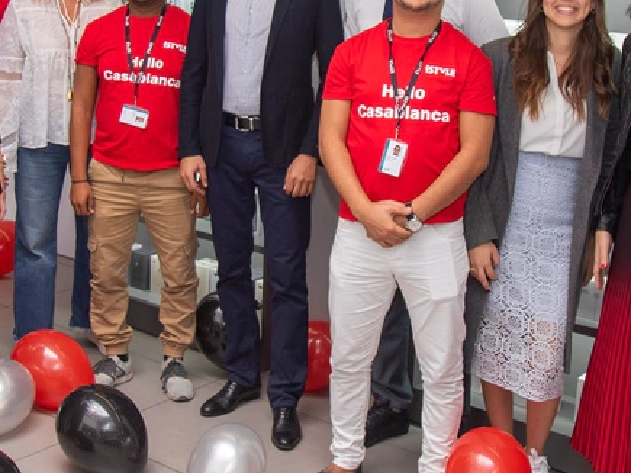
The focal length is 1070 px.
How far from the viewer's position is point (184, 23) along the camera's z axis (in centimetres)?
399

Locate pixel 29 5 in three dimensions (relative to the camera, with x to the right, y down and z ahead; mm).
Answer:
(-1123, -908, 4121)

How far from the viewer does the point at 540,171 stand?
3215 millimetres

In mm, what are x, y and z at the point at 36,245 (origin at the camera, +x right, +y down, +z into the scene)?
(-1104, 36, 4220)

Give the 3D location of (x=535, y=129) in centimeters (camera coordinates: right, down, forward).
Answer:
(65, -32, 318)

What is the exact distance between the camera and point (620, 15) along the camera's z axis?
12.9 feet

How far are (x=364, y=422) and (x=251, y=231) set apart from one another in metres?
0.85

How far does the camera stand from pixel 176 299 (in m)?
4.21

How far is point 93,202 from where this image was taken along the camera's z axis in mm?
4123

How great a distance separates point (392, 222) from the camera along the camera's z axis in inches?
120

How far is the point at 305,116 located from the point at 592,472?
153 centimetres

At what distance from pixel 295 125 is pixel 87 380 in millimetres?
1193

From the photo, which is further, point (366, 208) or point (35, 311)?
point (35, 311)

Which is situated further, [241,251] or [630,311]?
[241,251]

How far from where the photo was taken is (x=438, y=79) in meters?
3.06

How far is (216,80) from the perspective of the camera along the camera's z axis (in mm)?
3753

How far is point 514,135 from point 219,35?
1.14 metres

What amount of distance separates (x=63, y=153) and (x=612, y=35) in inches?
85.2

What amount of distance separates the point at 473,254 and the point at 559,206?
0.30 m

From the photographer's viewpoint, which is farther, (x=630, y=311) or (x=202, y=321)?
(x=202, y=321)

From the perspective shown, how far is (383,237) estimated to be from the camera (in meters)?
3.09
